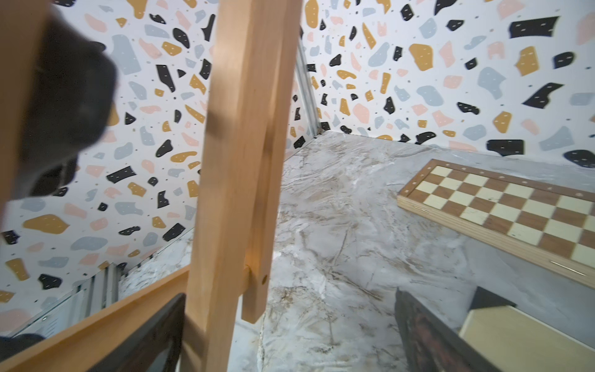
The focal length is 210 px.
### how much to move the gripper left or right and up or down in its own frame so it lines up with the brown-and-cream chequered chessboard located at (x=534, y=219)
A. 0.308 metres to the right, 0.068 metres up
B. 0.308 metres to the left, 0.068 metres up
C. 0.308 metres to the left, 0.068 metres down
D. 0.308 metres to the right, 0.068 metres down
D.

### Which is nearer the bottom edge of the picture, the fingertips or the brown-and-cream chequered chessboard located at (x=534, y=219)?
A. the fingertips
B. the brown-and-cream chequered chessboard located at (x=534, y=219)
A.

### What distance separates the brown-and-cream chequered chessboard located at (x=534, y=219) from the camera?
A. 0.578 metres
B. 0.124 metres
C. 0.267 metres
C.

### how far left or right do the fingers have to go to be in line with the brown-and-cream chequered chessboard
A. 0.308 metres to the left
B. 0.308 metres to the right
B.

